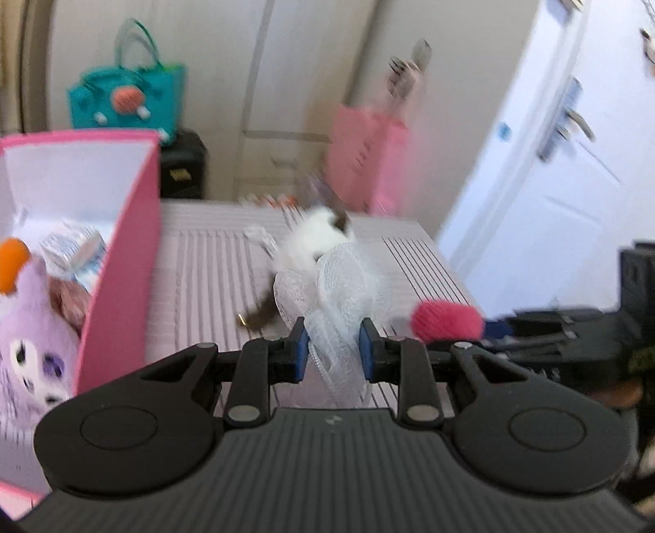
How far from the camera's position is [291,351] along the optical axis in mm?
110

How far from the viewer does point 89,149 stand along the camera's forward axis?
21.1cm

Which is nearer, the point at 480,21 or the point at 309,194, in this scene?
the point at 480,21

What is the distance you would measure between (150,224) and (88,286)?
0.259ft

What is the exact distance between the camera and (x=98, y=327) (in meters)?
0.099

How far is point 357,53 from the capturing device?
91.1 centimetres

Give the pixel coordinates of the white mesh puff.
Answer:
[336,295]

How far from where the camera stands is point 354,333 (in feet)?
0.472

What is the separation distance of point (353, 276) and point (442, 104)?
24.98 inches

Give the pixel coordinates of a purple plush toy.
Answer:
(37, 340)

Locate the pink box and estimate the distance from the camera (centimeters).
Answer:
(123, 263), 14.4 centimeters

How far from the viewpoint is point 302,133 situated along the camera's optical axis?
1057mm

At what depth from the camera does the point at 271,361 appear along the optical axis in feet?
0.335

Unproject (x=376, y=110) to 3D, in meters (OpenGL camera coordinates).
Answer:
(0.130, 0.414, -0.809)

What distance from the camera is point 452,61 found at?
0.569 metres

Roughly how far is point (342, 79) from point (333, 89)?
2.08 inches

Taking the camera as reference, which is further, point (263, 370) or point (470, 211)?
point (470, 211)

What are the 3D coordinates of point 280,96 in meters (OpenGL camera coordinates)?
(-0.171, 0.529, -0.925)

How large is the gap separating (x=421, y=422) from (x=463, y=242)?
703 millimetres
